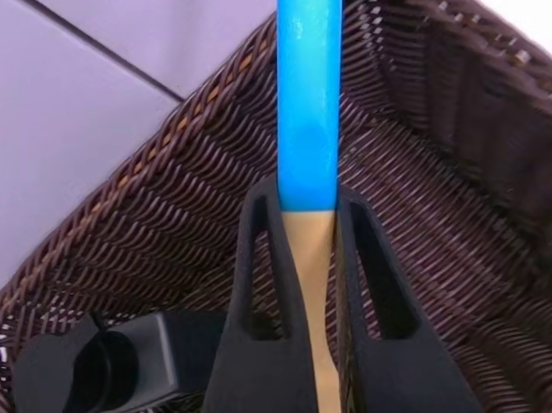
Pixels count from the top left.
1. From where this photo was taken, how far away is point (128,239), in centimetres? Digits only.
24.8
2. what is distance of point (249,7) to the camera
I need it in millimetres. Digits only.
200
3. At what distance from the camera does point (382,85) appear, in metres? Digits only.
0.257
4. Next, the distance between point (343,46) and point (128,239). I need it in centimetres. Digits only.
14.8
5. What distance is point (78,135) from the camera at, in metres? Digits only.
0.203
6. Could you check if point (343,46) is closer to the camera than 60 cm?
yes
